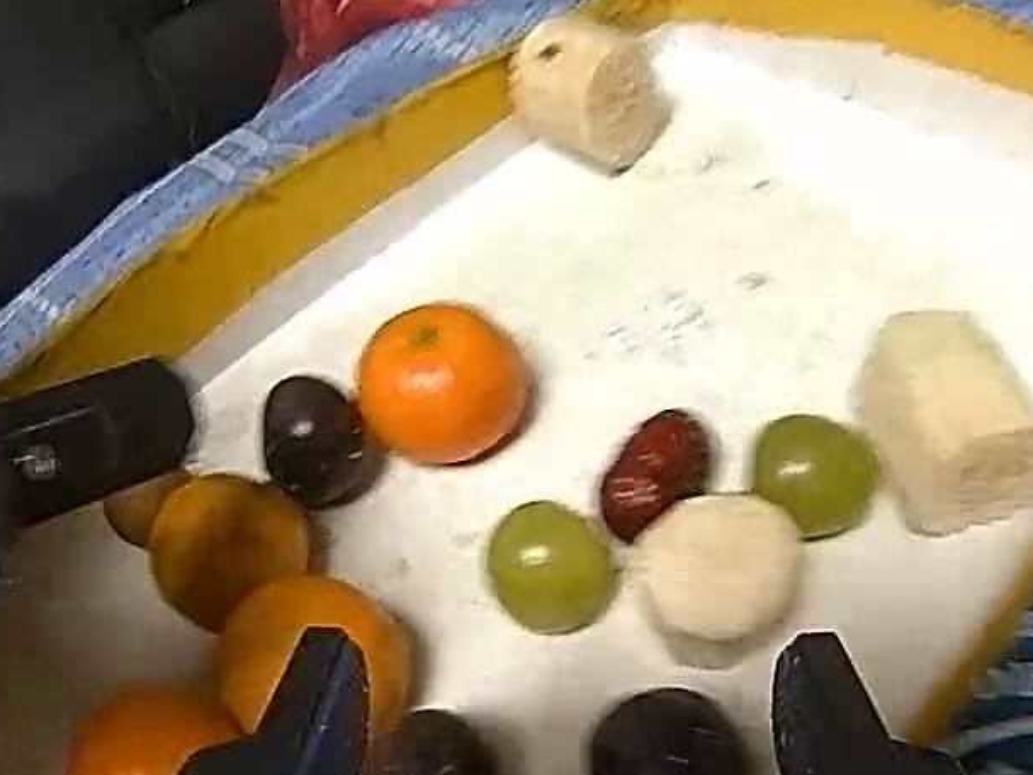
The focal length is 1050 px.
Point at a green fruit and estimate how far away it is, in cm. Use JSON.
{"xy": [546, 556], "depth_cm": 18.6}
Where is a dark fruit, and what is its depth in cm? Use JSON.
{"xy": [668, 763], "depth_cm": 15.3}
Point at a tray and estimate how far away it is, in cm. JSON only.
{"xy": [867, 148], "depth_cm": 28.1}
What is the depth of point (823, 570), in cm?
19.6
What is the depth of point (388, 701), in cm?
17.8
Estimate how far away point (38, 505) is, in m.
0.135
